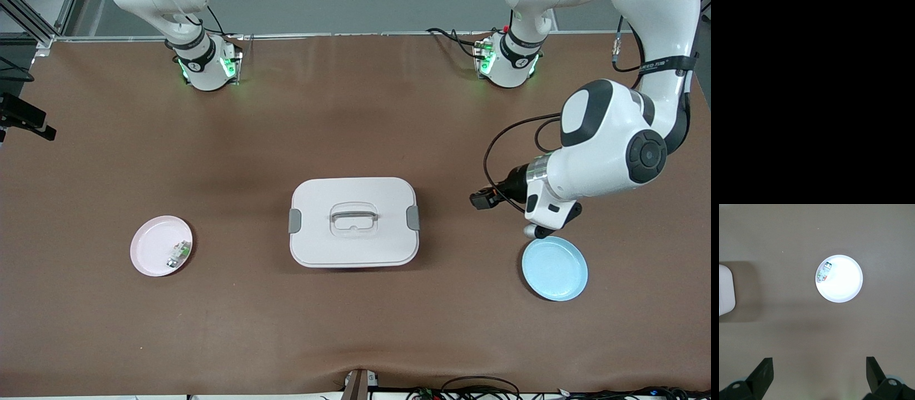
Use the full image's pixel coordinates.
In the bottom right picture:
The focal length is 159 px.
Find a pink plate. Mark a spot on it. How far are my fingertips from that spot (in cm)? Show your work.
Where the fingertips would meet: at (819, 360), depth ≈ 16.4 cm
Pink plate: at (843, 283), depth ≈ 63.5 cm
Ahead = object depth - fingertip depth = 63.5 - 16.4 = 47.1 cm
Right of the fingertips ≈ 6.3 cm
Down from the fingertips ≈ -13.5 cm
Distance = sqrt(ahead^2 + right^2 + down^2) = sqrt(47.1^2 + 6.3^2 + (-13.5)^2) = 49.4 cm
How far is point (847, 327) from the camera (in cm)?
66.1
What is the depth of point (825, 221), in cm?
60.6
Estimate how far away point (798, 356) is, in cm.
69.2
